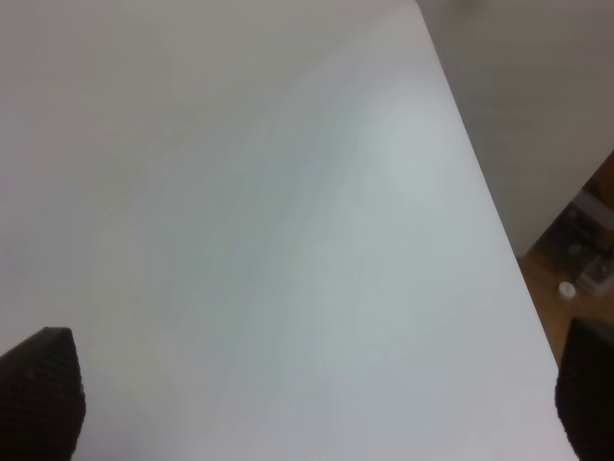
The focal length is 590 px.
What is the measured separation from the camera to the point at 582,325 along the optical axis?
11.3cm

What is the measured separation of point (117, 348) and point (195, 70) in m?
0.249

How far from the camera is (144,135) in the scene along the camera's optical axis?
42.9 cm

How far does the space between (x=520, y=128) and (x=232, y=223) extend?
0.575m

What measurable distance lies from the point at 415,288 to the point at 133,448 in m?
0.191

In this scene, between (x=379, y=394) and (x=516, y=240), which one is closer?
(x=379, y=394)

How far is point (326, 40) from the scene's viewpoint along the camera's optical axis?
53.1cm

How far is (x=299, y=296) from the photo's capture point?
0.363m

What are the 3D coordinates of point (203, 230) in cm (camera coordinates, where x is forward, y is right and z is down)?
(38.4, -6.7, 0.0)

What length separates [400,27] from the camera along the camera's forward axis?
0.561 m

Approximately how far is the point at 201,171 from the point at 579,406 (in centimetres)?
33.6

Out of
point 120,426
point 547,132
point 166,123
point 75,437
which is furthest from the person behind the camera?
point 547,132

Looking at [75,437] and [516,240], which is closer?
[75,437]

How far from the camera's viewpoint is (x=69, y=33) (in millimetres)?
488

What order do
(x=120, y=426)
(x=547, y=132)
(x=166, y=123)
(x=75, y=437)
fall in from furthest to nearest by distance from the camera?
(x=547, y=132), (x=166, y=123), (x=120, y=426), (x=75, y=437)

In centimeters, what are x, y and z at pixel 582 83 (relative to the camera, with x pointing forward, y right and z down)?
(76.5, 35.6, -19.0)

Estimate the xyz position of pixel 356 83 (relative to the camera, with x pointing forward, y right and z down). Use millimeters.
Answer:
(500, 42, -125)

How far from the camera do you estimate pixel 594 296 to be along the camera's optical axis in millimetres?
1571

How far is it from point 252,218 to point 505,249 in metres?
0.177

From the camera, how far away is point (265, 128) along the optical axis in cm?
45.1

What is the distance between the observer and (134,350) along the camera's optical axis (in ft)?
1.074

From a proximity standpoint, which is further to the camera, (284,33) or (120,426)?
(284,33)

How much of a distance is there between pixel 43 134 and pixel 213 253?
0.507 feet
